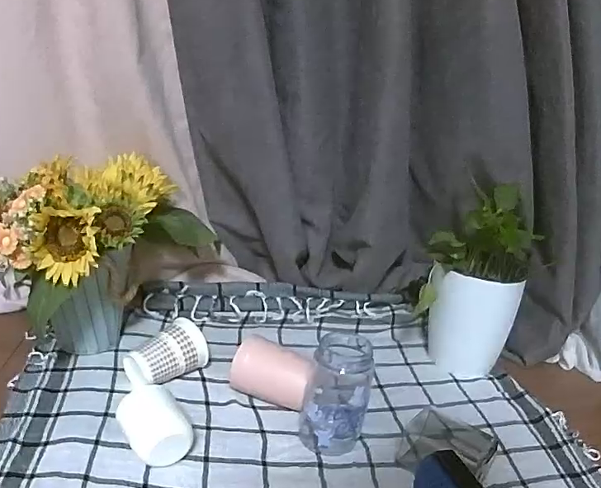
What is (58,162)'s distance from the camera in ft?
1.97

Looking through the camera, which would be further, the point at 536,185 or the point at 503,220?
the point at 536,185

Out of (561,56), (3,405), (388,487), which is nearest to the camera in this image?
(388,487)

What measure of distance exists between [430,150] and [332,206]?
0.607ft

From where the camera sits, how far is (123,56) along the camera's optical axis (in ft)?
2.19

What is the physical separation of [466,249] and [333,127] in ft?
0.86

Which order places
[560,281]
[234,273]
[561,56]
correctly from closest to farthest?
[561,56] < [560,281] < [234,273]

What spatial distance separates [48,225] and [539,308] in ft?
2.35

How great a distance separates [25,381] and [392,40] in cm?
68.1

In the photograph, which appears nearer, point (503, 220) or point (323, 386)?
point (323, 386)

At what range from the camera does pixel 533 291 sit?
75.2cm

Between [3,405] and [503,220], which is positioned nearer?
[3,405]

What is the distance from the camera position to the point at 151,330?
742mm

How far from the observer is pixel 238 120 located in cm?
72.9

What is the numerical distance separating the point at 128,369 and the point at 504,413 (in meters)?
0.50

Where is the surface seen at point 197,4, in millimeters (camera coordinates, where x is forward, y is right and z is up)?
(685, -136, 359)

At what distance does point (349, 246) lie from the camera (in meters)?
0.81

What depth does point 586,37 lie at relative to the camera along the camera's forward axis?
2.029ft

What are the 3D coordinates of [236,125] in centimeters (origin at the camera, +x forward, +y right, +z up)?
(73.3, -9.0, 17.6)

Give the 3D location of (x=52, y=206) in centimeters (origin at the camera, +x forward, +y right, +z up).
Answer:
(53.3, -28.1, 4.9)

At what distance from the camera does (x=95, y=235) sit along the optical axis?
0.54m

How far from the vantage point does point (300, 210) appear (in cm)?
79.2

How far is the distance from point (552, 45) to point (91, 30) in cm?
66.5
